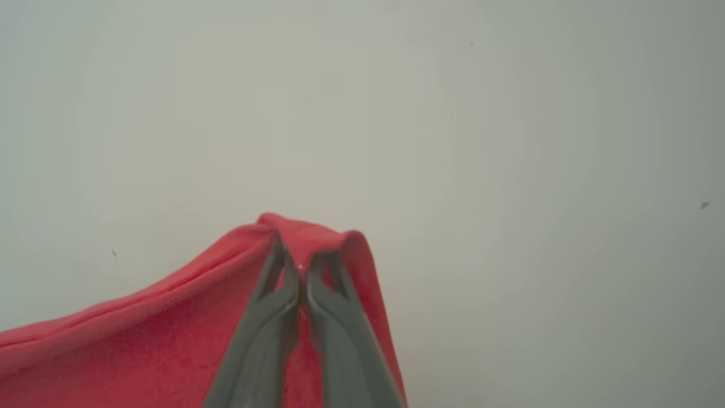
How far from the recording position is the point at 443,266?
357mm

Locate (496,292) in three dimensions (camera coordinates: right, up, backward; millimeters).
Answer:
(120, -80, -354)

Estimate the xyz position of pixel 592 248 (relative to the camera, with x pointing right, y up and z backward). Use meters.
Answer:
(0.196, -0.039, -0.346)

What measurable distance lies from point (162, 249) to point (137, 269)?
37 millimetres

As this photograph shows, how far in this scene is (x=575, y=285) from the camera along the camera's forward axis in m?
0.346

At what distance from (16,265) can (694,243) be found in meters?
0.710

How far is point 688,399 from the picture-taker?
347 mm

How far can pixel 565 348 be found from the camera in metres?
0.354

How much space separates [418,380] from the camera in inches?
14.72

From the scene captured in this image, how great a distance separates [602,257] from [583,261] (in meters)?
0.016

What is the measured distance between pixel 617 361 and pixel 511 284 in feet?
0.382

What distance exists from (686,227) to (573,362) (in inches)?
5.85

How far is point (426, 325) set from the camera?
1.198ft

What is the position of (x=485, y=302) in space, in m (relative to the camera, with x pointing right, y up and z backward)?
(0.111, -0.090, -0.356)

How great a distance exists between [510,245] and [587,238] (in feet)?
0.207

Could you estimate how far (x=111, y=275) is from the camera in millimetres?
396

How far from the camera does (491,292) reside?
35.4 centimetres

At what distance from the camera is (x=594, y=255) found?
0.345 metres
